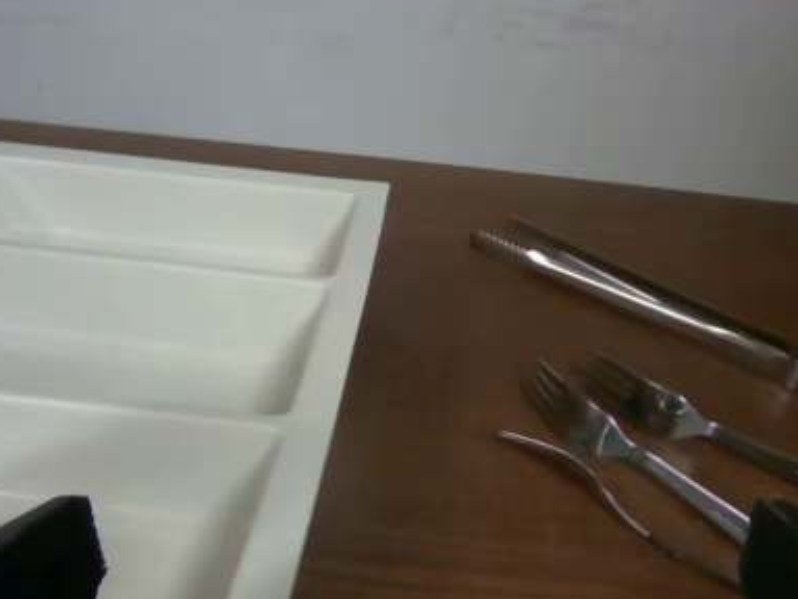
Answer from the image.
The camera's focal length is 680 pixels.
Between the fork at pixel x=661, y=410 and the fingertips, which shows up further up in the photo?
The fork at pixel x=661, y=410

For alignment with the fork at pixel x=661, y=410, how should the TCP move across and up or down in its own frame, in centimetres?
Right by 12 cm, then down by 13 cm

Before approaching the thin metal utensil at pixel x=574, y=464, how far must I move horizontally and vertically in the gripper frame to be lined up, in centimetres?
Right by 7 cm, then down by 14 cm

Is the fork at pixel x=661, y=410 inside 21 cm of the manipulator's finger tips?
Nope

